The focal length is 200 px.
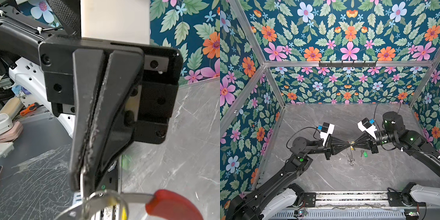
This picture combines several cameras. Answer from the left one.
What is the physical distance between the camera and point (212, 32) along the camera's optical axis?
63.9 cm

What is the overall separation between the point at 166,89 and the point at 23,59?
0.360m

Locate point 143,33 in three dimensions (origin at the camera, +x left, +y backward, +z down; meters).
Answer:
(-0.024, -0.141, -0.050)

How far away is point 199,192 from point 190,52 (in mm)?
445

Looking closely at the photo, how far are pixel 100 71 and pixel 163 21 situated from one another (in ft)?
1.938

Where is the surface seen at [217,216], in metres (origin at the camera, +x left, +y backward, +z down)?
(-0.211, -0.378, 0.196)

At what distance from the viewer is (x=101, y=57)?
12.6cm

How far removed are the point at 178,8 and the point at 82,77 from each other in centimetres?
60.0

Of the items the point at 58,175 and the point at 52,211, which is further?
the point at 58,175

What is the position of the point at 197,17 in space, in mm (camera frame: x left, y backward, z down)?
(-268, -615, -264)

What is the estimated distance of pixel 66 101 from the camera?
166mm

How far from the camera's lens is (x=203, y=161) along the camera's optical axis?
46.7 centimetres

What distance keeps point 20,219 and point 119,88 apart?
55.3 centimetres

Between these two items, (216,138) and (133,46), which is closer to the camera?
(133,46)

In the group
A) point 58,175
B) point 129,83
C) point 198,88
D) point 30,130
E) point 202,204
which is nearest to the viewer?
point 129,83

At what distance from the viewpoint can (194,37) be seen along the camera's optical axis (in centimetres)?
65.3

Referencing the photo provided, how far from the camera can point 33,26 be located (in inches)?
12.75

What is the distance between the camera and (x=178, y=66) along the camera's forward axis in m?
0.145

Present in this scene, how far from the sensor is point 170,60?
14.6cm

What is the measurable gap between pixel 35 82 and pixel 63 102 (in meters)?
0.293

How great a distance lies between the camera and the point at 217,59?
2.263 ft

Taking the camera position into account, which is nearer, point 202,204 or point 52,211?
point 202,204

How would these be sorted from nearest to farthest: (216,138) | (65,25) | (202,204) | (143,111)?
1. (143,111)
2. (65,25)
3. (202,204)
4. (216,138)
